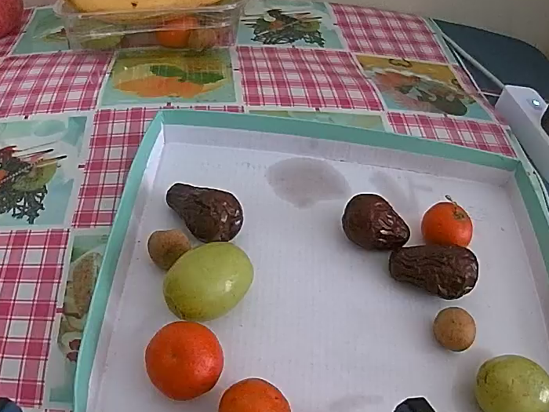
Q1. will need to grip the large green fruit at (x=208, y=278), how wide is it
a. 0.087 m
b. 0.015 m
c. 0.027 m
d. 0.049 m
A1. d

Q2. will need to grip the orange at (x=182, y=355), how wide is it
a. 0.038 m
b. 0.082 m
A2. a

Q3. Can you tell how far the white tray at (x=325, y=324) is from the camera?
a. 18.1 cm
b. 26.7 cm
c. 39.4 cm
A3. b

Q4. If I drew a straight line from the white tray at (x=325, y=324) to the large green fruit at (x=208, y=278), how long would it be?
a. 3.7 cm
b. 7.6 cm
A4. b

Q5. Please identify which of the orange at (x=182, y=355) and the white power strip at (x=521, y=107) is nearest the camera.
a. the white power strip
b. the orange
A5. b

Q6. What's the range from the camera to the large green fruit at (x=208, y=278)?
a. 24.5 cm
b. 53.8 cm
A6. a

